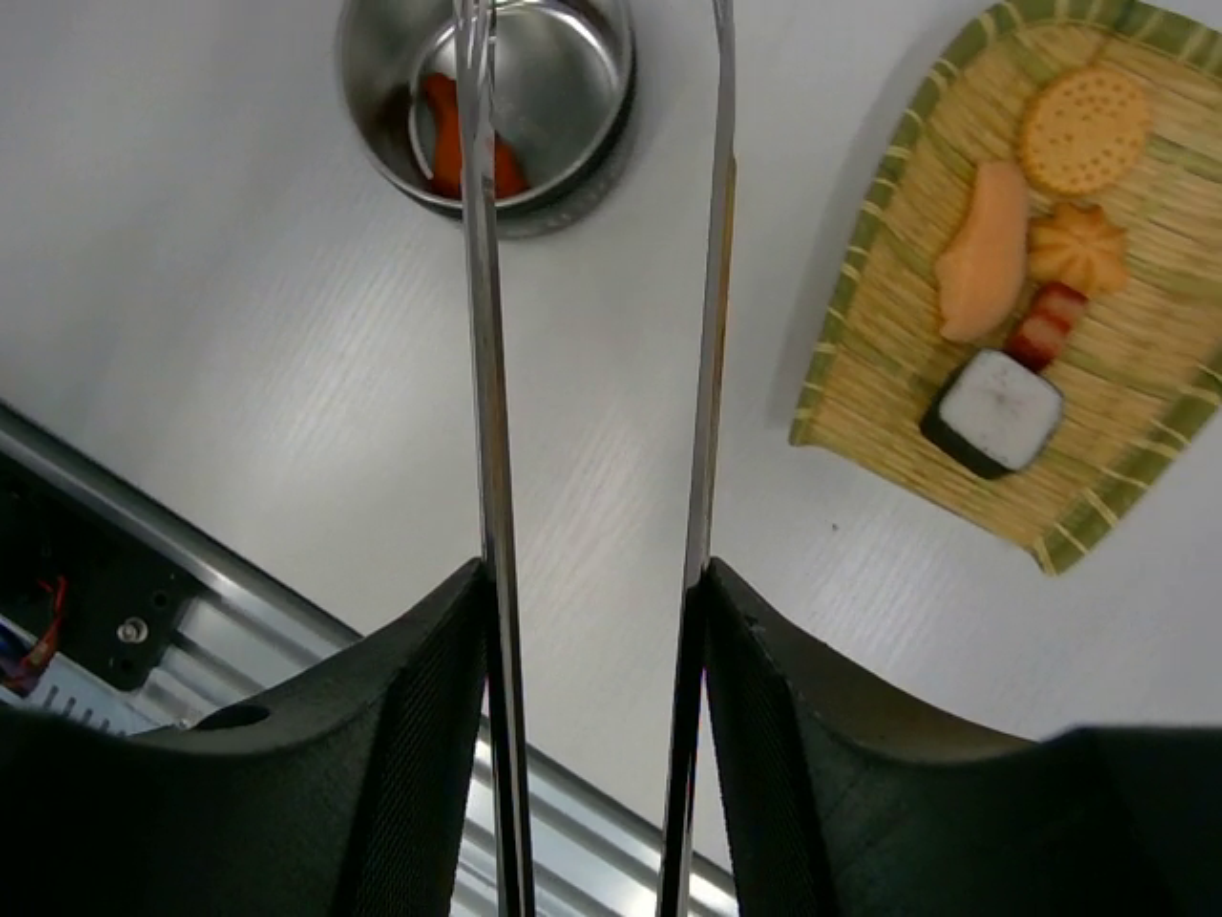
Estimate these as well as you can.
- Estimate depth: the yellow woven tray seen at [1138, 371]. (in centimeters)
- 30.7 cm
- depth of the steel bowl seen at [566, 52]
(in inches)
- 13.1 in
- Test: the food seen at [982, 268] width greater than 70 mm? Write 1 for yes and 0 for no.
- 0
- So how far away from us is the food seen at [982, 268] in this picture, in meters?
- 0.310 m
